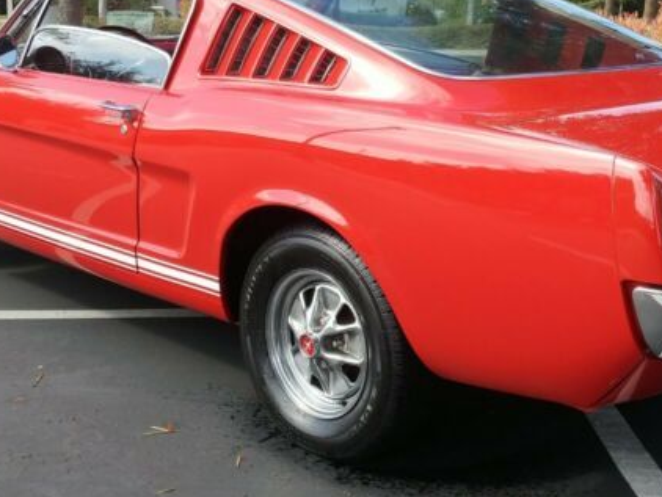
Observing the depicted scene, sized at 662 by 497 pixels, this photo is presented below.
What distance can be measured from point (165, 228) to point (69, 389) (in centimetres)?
76

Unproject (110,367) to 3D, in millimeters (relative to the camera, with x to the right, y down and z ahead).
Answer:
(-862, 466, 4360)

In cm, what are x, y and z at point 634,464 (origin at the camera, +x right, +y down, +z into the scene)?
(96, 68, 349)

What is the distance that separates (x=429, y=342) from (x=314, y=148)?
2.20 feet

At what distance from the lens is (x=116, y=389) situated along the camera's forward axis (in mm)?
4129

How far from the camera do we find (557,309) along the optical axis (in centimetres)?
273

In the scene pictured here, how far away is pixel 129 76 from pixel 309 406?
144 cm

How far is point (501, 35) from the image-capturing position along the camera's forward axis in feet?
12.3

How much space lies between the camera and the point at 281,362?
362 cm

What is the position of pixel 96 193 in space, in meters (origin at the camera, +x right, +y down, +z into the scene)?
(-0.87, -0.20, 4.12)

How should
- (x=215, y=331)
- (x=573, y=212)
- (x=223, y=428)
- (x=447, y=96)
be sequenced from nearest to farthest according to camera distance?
(x=573, y=212)
(x=447, y=96)
(x=223, y=428)
(x=215, y=331)

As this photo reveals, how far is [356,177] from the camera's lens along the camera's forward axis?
312 centimetres

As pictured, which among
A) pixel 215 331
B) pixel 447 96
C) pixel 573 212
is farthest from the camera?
pixel 215 331

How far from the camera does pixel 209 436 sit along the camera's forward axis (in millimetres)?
3715

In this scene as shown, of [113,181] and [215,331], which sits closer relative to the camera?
[113,181]

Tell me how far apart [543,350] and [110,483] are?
4.59 ft

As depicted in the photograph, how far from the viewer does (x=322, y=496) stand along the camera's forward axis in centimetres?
328

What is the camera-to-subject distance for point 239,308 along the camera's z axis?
3791 mm

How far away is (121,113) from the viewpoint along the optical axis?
12.9 feet

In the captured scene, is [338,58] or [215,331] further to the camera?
[215,331]

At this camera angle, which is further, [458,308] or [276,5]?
[276,5]

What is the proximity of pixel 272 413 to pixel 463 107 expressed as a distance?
4.04ft

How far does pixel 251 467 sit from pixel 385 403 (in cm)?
53
